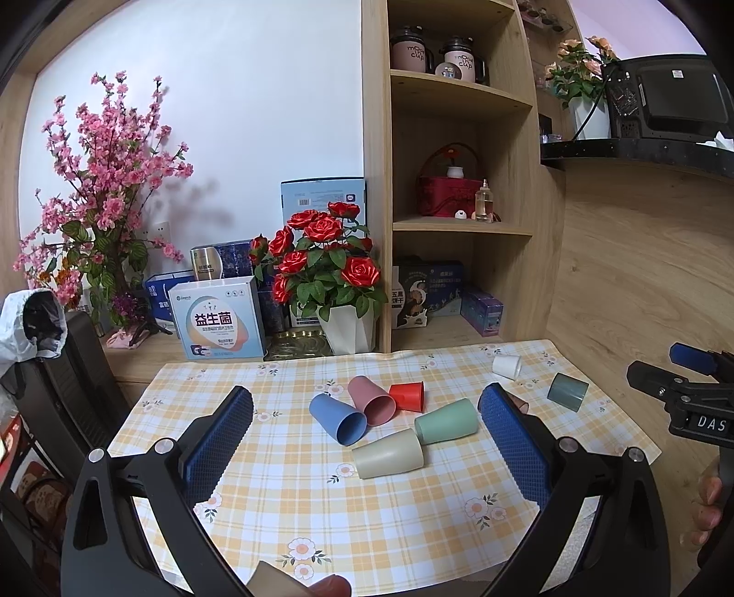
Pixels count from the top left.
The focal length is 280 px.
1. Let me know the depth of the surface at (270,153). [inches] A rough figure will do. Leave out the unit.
34
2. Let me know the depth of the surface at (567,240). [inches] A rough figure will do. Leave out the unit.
26
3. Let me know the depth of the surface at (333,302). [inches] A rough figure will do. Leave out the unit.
26
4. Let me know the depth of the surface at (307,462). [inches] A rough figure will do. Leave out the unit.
17
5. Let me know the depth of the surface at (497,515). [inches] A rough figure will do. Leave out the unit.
12
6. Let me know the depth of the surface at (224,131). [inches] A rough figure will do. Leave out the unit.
31
